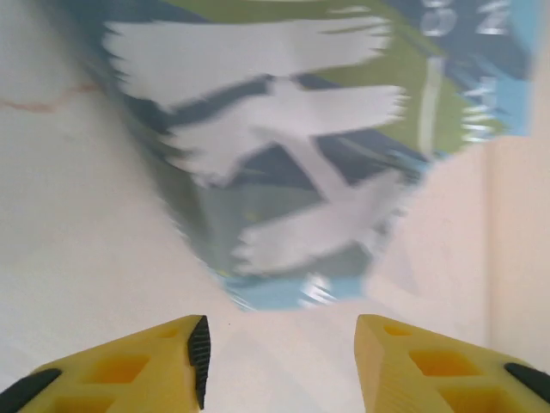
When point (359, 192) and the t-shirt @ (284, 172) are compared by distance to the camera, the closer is the t-shirt @ (284, 172).
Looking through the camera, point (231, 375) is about 0.191 metres away.
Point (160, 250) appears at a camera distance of 0.142 metres.
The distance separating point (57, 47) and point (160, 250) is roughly 0.080 metres.
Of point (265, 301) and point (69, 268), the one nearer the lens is point (69, 268).
